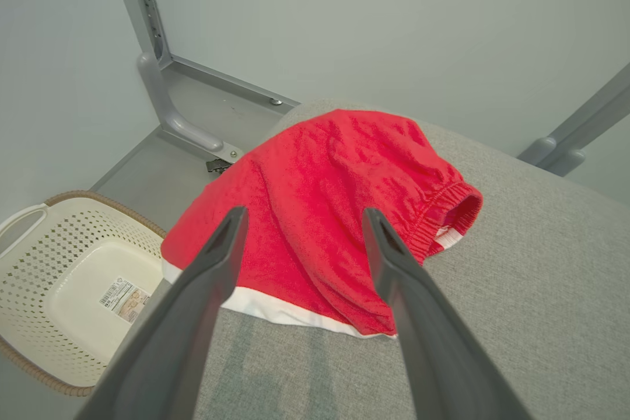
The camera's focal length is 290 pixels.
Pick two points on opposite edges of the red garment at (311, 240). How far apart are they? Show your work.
Real span ≈ 22.4 cm
Endpoints: (258, 316), (399, 117)
Span in the image = √((399 − 258)² + (316 − 117)²) = 244 px
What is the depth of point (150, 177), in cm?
66.4
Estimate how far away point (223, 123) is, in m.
0.799
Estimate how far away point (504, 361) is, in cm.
21.3
